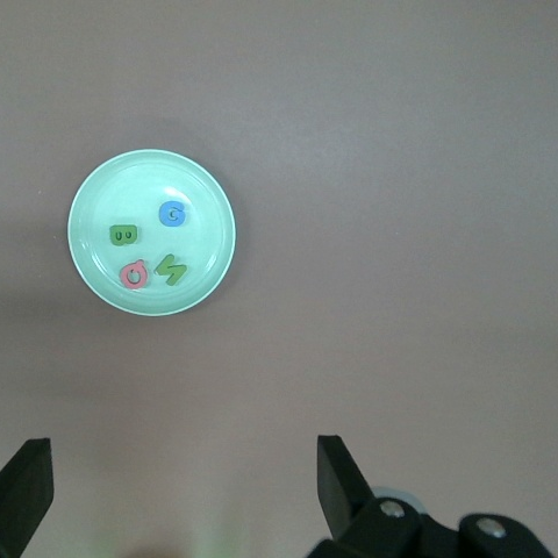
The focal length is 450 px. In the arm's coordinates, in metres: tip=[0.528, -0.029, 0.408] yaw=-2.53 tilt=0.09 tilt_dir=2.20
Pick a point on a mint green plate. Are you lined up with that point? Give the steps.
Mint green plate: pixel (150, 227)
Going straight down, the gripper lands at: (201, 262)
Gap right in the picture ~ -0.062 m
Gap up in the picture ~ 0.044 m
Picture right, in the arm's axes = (cos(yaw), sin(yaw)) = (cos(-2.53), sin(-2.53)) = (-0.819, -0.574)
Picture up, in the arm's axes = (-sin(yaw), cos(yaw)) = (0.574, -0.819)
Move = gap right * picture right + gap up * picture up = -0.062 * (-0.819, -0.574) + 0.044 * (0.574, -0.819) = (0.076, 0.000) m
New position = tip + move = (0.528, -0.029) + (0.076, 0.000) = (0.604, -0.029) m
Length of the move = sqrt(0.076**2 + 0.000**2) = 0.076 m
Lined up (within 0.02 m)? 0.076 >= 0.02, so no
